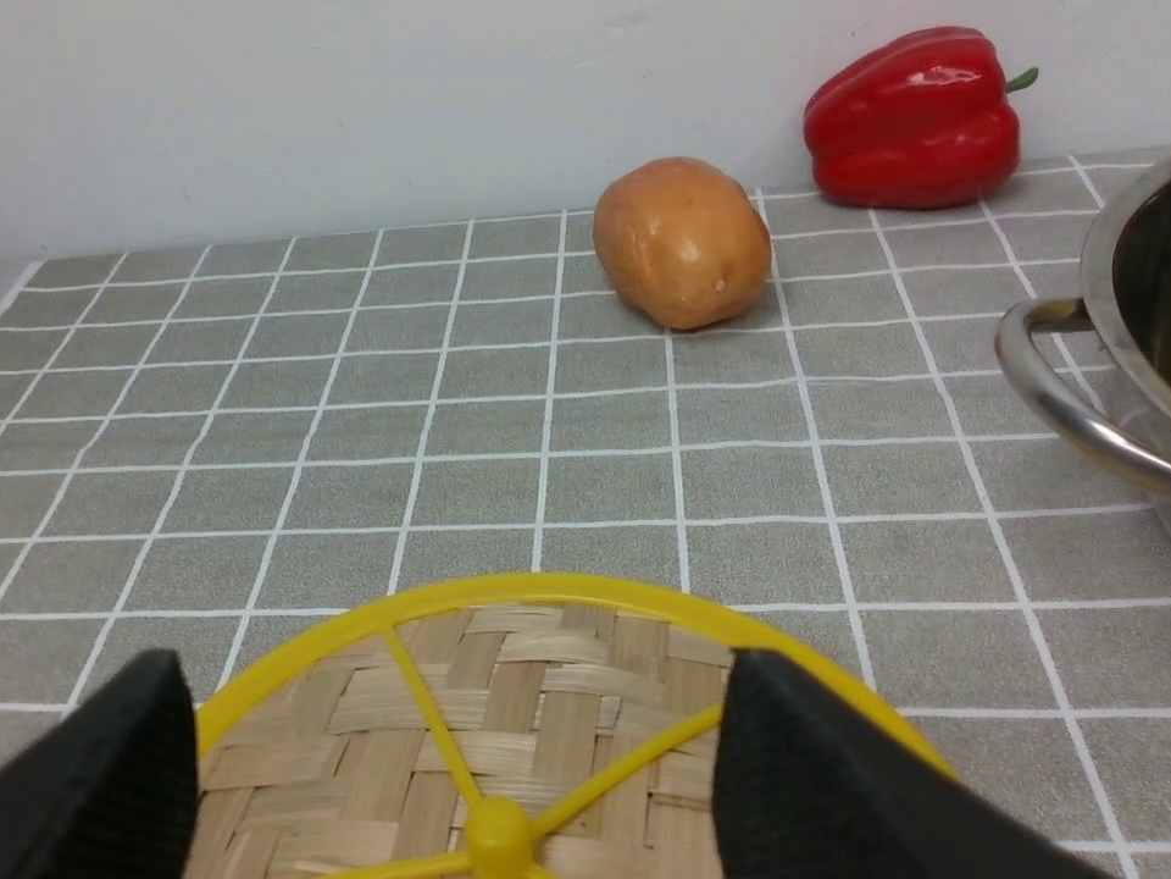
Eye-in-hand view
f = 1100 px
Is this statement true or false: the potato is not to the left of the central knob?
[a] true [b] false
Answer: [a] true
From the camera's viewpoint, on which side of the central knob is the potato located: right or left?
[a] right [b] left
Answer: [a] right
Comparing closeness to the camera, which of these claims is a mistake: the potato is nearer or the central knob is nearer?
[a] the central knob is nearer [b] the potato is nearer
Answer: [b] the potato is nearer
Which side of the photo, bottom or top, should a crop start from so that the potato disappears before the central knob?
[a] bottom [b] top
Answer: [b] top
